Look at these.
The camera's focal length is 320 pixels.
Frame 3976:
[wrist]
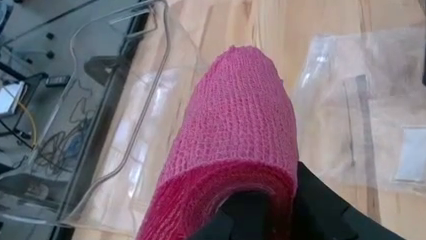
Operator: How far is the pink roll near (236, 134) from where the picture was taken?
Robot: The depth of the pink roll near (236, 134) is 90 millimeters.
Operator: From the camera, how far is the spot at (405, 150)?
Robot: In this image, the depth of the spot at (405, 150) is roughly 246 millimeters.
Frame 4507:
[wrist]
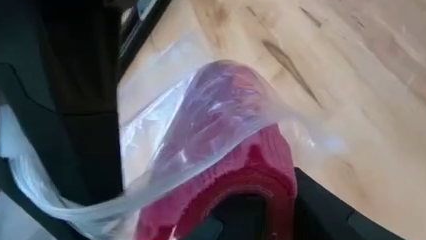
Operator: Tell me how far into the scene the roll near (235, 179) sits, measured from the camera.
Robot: The roll near (235, 179) appears at a camera distance of 89 millimeters.
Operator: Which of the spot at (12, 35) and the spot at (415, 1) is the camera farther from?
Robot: Between the spot at (415, 1) and the spot at (12, 35), the one that lies farther from the camera is the spot at (415, 1).
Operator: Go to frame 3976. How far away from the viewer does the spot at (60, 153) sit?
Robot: The depth of the spot at (60, 153) is 445 millimeters.
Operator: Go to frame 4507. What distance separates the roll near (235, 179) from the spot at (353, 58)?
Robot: The real-world distance between the roll near (235, 179) and the spot at (353, 58) is approximately 170 millimeters.
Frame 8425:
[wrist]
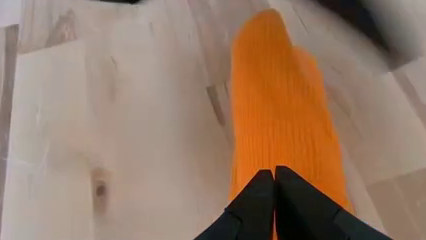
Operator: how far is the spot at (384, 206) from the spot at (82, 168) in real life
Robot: The segment joining the spot at (82, 168) and the spot at (384, 206) has a length of 157 millimeters.
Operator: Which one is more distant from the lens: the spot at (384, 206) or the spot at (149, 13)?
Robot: In this photo, of the spot at (384, 206) and the spot at (149, 13), the more distant one is the spot at (149, 13).
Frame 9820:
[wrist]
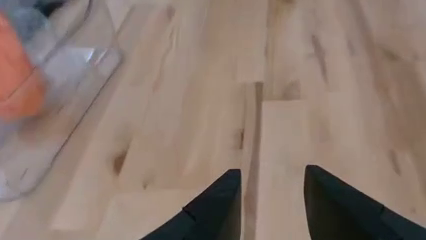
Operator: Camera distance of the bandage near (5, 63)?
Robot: The bandage near (5, 63) sits 369 millimeters from the camera.
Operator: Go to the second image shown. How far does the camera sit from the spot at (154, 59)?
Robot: The estimated depth of the spot at (154, 59) from the camera is 494 millimeters.
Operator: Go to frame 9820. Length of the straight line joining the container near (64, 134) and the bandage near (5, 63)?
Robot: The actual distance between the container near (64, 134) and the bandage near (5, 63) is close to 97 millimeters.
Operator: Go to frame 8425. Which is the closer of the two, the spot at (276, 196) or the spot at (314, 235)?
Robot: When the spot at (276, 196) and the spot at (314, 235) are compared by distance to the camera, the closer is the spot at (314, 235).
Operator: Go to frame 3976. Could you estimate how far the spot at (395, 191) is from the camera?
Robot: From the lens, the spot at (395, 191) is about 236 millimeters away.
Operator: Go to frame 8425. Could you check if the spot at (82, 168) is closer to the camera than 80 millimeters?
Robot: Nope
